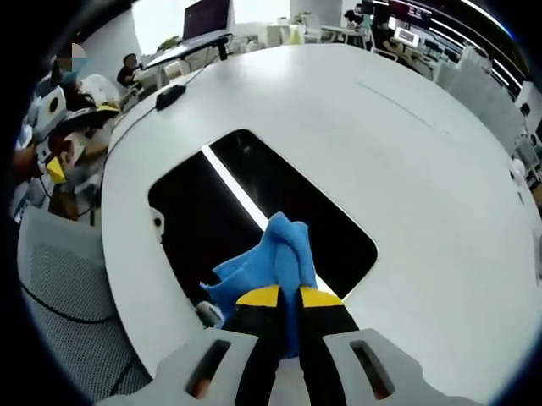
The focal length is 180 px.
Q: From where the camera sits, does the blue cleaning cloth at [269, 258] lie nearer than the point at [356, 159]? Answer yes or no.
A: yes
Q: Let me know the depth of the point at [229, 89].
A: 0.310 m
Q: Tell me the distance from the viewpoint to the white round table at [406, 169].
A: 0.186 m
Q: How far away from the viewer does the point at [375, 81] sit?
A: 0.333 m
